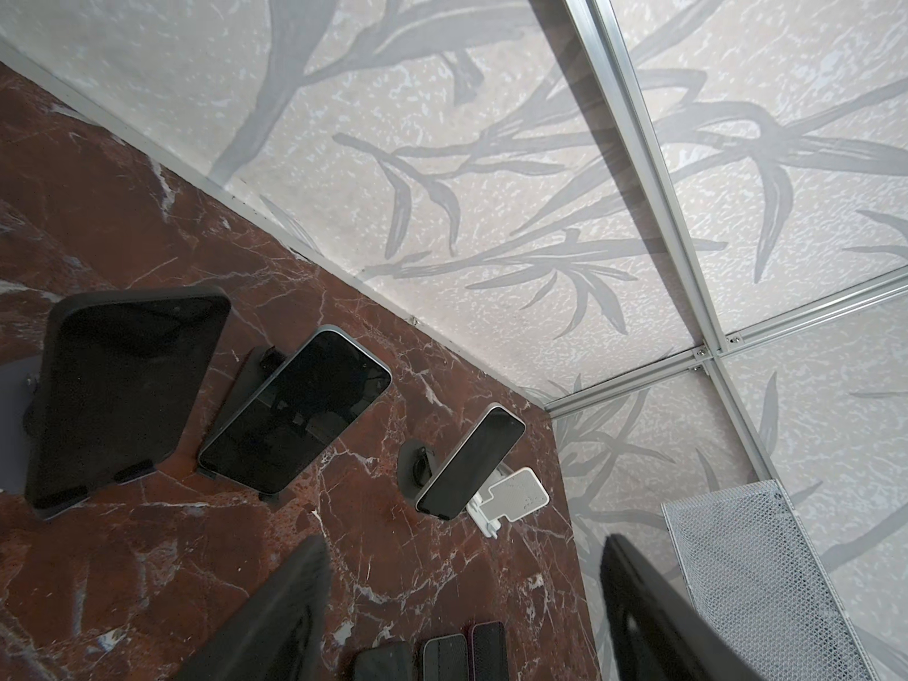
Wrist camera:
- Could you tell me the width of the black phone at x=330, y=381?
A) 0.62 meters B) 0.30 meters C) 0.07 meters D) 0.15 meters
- C) 0.07 meters
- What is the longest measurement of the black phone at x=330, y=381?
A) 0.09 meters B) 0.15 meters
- B) 0.15 meters
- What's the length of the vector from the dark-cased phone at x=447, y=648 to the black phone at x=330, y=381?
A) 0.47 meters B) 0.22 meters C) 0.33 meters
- C) 0.33 meters
